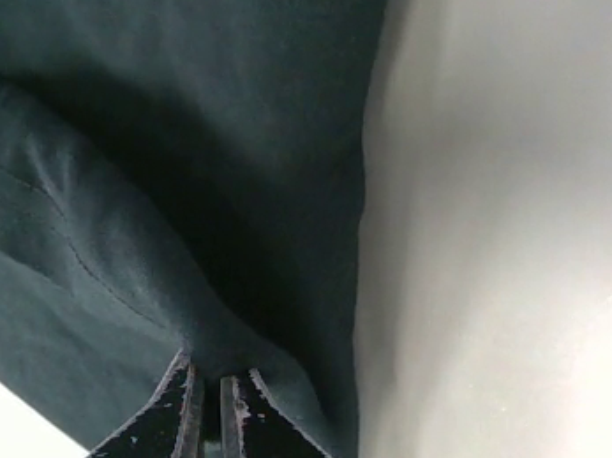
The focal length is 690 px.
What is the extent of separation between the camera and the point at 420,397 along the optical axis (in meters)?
0.204

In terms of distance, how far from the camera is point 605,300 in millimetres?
157

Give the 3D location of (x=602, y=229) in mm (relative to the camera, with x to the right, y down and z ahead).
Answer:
(60, 0, 148)

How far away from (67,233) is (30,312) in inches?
3.49

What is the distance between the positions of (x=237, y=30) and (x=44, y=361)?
0.184 metres

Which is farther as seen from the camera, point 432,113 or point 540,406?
point 540,406

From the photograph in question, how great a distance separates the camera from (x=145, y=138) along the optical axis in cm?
17.8

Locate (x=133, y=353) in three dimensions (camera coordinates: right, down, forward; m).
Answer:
(-0.059, 0.042, 0.227)

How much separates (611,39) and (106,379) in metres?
0.197

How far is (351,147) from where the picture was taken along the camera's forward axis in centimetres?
15.7

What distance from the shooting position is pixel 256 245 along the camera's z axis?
6.92 inches

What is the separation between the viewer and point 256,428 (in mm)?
97

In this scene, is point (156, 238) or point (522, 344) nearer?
point (156, 238)

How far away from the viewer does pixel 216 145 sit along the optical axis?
0.544 ft

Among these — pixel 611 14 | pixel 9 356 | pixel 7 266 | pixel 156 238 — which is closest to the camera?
pixel 611 14

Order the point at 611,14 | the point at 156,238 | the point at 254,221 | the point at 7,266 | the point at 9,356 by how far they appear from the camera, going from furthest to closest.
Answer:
1. the point at 9,356
2. the point at 7,266
3. the point at 254,221
4. the point at 156,238
5. the point at 611,14

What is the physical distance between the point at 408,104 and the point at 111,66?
0.074 meters

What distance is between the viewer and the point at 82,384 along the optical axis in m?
0.263

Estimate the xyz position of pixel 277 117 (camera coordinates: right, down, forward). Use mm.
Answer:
(-6, -24, 152)

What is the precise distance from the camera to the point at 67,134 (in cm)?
17.8

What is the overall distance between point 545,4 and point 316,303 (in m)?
0.086

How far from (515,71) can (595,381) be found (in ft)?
0.256

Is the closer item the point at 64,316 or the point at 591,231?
the point at 591,231
